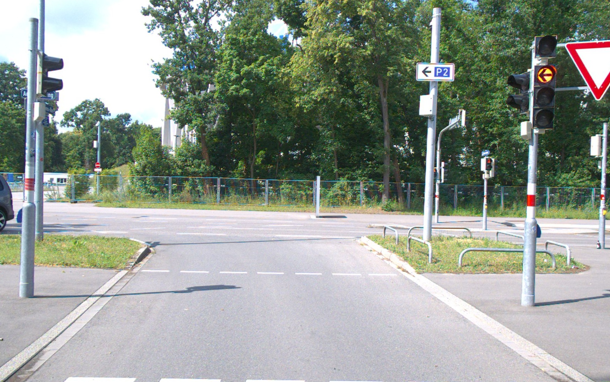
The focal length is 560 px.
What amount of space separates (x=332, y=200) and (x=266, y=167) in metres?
10.3

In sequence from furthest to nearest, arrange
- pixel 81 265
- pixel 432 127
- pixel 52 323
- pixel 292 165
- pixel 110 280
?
pixel 292 165 > pixel 432 127 > pixel 81 265 > pixel 110 280 > pixel 52 323

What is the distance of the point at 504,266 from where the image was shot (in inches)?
432

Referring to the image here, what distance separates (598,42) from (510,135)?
123 ft

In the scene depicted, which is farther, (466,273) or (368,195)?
(368,195)

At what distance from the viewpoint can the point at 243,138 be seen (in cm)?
4512

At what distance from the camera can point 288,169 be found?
45682mm

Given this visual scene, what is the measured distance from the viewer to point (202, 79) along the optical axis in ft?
138

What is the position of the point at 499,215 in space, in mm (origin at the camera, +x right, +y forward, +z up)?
(13322, 38703, -1603)

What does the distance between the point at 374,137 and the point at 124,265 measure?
34.1m

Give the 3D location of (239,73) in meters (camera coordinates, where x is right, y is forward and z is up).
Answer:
(-5.00, 42.88, 8.46)

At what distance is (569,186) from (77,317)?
4307 cm

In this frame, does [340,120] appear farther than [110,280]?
Yes

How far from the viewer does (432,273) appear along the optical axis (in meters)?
10.4

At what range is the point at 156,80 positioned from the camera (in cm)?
4330

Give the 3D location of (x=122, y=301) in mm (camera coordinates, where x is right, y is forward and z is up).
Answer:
(-2439, 7530, -1400)

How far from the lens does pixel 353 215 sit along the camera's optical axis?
3670cm

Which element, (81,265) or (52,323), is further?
(81,265)

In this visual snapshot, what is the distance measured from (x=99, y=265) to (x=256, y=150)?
3515 centimetres

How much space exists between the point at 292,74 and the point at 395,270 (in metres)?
33.3

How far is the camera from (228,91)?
138 ft

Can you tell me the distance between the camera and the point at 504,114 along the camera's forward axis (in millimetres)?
43585

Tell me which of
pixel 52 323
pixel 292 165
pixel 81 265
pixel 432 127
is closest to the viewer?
pixel 52 323
